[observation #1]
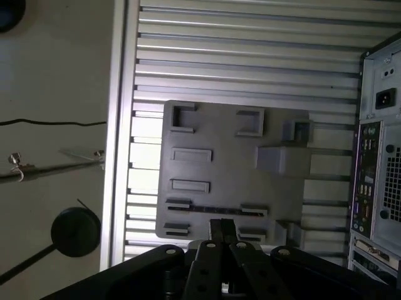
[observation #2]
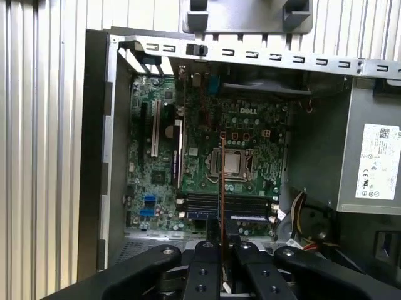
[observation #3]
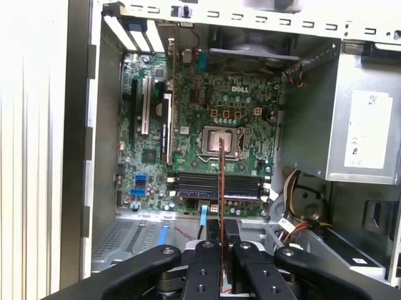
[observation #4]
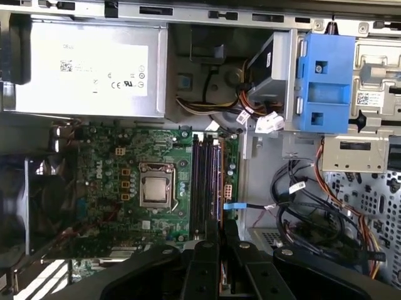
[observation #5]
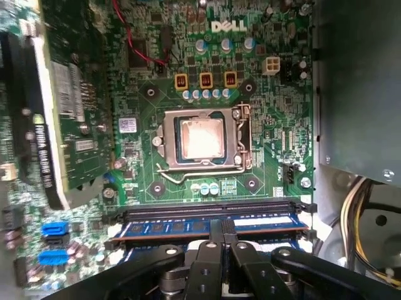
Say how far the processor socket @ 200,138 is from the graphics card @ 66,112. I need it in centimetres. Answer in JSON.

{"answer_cm": 9.3}

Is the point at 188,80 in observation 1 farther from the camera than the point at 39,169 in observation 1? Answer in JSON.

{"answer": false}

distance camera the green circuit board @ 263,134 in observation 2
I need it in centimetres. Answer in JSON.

{"answer_cm": 38.6}

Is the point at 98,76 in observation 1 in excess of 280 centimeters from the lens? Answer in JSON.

{"answer": false}

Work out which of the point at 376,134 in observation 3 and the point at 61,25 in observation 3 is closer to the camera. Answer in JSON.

{"answer": "point at 376,134 in observation 3"}

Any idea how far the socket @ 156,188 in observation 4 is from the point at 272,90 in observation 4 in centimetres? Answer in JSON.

{"answer_cm": 20.9}

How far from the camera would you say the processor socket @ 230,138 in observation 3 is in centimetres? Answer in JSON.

{"answer_cm": 38.7}

